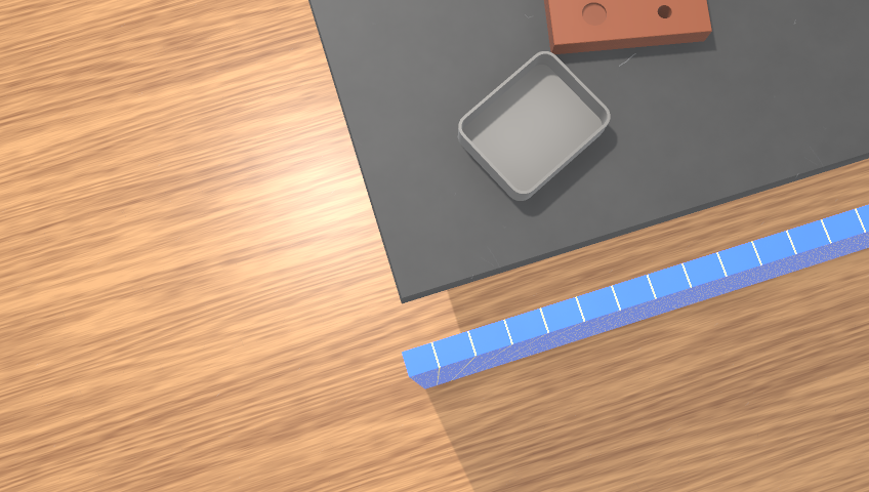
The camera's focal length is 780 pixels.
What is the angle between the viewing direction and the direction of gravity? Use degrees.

11

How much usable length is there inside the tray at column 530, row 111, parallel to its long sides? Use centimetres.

12

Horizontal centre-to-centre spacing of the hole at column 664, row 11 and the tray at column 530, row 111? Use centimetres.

18

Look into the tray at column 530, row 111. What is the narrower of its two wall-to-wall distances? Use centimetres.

9

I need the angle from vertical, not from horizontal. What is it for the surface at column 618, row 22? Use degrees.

90

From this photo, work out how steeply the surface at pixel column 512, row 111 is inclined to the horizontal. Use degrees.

0

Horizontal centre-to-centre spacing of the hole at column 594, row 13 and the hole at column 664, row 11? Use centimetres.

7

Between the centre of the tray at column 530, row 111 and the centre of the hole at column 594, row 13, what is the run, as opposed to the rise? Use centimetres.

13

